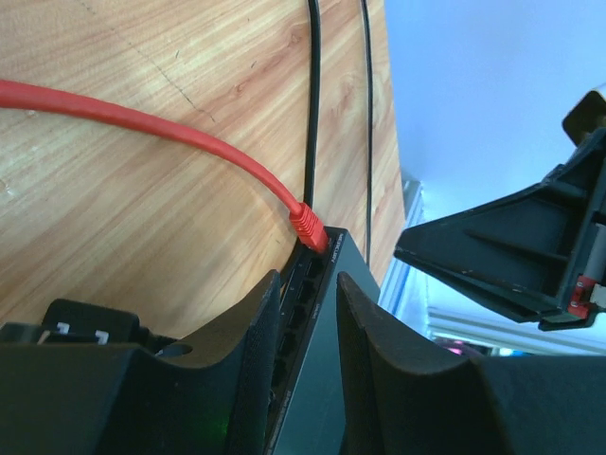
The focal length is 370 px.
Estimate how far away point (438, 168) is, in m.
0.45
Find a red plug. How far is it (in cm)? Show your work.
Pixel: (308, 227)
Opposite edges: (298, 237), (320, 221)
Size in pixels = sqrt((320 - 298)**2 + (237 - 221)**2) = 27 px
True size ~ 1.5 cm
Depth = focal length * true size / size in pixels = 370 * 1.5 / 27 = 20.6 cm
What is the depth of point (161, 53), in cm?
11.8
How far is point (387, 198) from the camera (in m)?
0.36
